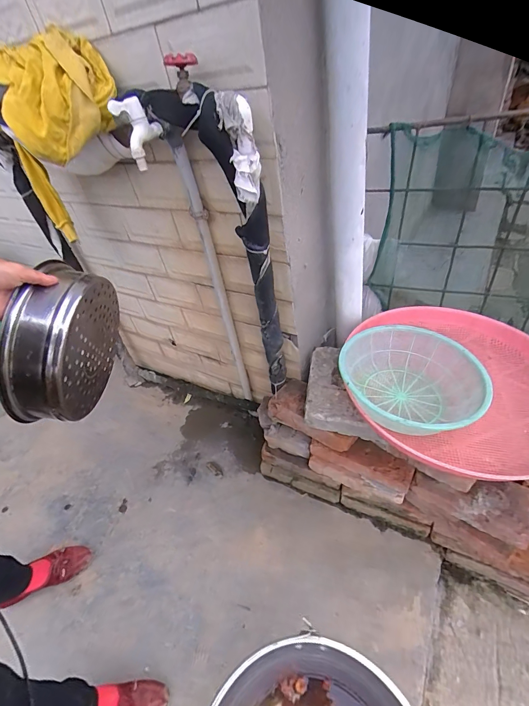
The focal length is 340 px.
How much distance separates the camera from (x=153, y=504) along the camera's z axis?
1007 millimetres

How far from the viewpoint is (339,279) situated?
846 millimetres

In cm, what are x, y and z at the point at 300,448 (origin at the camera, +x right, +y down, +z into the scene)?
(9.5, 25.1, 89.4)

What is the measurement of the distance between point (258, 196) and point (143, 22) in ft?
1.110

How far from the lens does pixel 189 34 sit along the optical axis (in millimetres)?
529

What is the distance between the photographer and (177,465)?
109.1cm

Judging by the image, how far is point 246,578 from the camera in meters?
0.843

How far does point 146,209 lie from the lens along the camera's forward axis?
0.826m

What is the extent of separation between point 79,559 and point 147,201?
0.918 meters

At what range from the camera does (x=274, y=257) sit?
2.371ft

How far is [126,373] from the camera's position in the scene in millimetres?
1372

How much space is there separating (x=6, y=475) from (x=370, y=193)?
4.729ft

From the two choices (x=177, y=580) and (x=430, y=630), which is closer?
(x=430, y=630)

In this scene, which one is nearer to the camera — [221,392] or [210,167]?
[210,167]

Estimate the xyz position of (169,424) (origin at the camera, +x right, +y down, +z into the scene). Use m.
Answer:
(-0.342, 0.258, 1.220)

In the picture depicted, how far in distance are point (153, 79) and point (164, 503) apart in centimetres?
101.1

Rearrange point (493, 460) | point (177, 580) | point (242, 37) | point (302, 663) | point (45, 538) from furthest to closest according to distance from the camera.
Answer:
point (45, 538)
point (177, 580)
point (493, 460)
point (302, 663)
point (242, 37)

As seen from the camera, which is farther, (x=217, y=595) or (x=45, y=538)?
(x=45, y=538)

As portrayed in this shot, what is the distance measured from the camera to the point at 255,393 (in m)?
1.121

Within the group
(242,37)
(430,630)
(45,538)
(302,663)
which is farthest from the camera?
(45,538)

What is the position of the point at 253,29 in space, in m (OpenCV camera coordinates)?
(-0.015, -0.442, 0.464)

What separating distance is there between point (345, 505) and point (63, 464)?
933 millimetres

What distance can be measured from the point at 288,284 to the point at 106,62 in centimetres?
51.8
